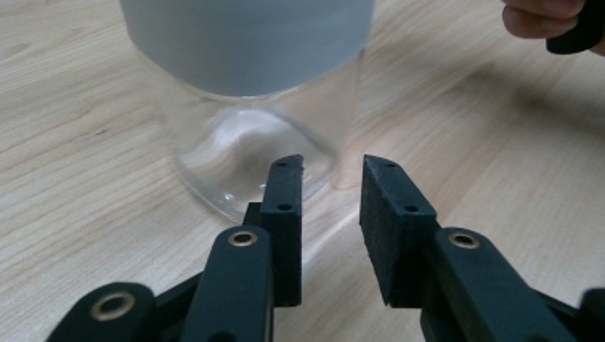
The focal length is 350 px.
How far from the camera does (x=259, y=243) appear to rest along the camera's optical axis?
0.071 m

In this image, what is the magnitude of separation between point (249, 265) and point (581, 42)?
27.1 centimetres

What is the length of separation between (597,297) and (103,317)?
8.2cm

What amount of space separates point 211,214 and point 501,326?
0.605ft

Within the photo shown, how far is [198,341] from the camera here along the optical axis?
4.8 centimetres

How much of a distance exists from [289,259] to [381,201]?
0.027 m

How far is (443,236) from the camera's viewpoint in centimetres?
7.3

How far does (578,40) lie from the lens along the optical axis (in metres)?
0.225

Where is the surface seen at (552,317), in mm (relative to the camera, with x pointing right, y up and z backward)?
(37, -22, -52)

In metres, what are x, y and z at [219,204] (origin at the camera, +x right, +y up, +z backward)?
(-0.052, -0.021, -0.216)

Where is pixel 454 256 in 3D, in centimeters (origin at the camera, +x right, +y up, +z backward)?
(2.9, -1.6, -6.7)

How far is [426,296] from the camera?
0.079m

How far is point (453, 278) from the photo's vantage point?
6.3 centimetres

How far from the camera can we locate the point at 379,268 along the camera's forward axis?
0.299ft

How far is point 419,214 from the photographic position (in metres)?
0.075

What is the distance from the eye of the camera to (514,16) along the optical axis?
0.220 metres
